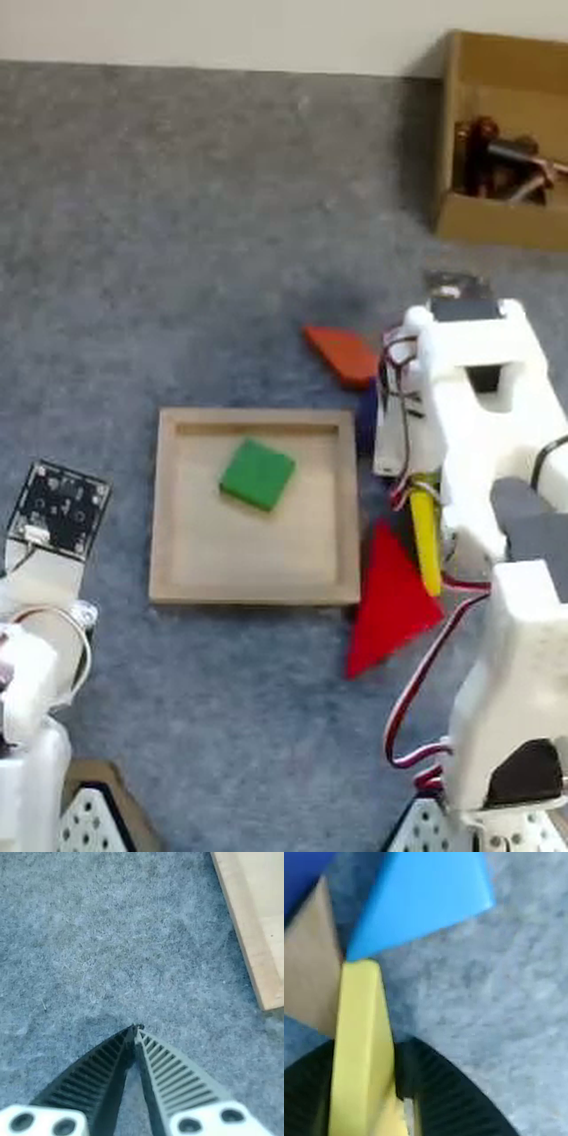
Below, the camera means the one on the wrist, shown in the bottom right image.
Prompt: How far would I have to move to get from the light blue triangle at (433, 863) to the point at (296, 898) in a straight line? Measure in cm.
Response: Somewhere around 3.0 cm.

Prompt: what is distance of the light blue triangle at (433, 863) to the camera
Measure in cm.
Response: Its depth is about 7.9 cm.

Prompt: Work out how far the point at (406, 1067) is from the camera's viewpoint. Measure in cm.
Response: Estimated at 10.8 cm.

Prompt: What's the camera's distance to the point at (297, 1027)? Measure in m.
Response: 0.111 m from the camera.

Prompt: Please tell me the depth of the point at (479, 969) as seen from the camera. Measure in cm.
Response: Roughly 10.5 cm.

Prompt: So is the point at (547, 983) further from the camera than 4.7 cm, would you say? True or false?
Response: True

